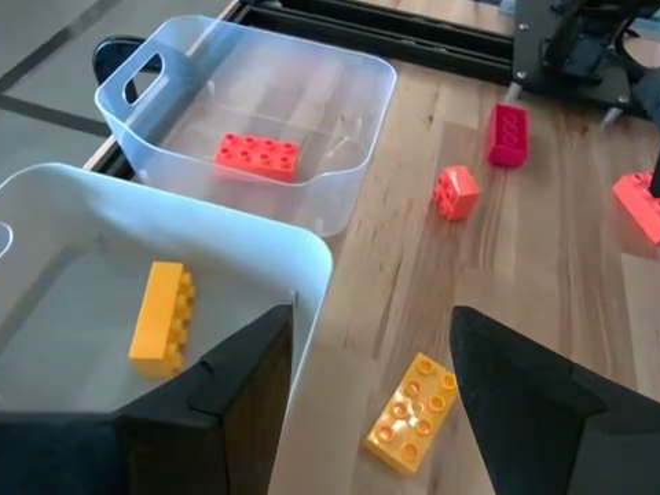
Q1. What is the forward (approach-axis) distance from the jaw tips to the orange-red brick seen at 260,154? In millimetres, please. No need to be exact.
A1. 261 mm

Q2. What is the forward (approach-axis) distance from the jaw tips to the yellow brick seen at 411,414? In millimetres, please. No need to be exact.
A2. 113 mm

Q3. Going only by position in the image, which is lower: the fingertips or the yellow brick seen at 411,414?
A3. the yellow brick seen at 411,414

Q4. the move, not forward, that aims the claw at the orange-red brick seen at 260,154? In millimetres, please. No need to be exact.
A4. 73 mm left / 7 mm up

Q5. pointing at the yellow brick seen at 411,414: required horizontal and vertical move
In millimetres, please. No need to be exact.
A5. 31 mm right / 121 mm down

